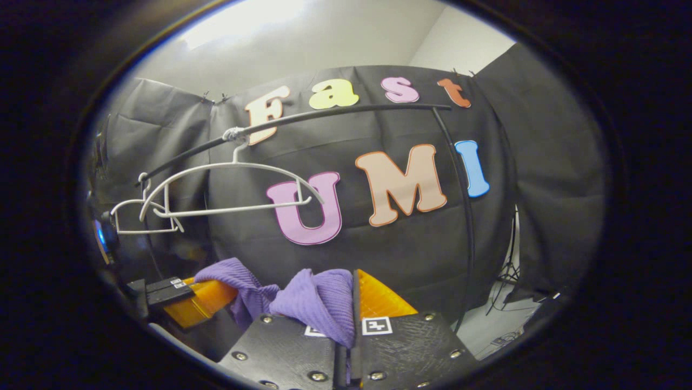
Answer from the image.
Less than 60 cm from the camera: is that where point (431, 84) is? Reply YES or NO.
NO.
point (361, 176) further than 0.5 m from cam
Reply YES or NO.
YES.
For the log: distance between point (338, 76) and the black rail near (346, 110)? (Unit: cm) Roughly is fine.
About 70 cm.
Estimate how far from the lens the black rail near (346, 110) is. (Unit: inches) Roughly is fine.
About 13 in.
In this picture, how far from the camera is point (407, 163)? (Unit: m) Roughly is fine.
About 0.65 m.
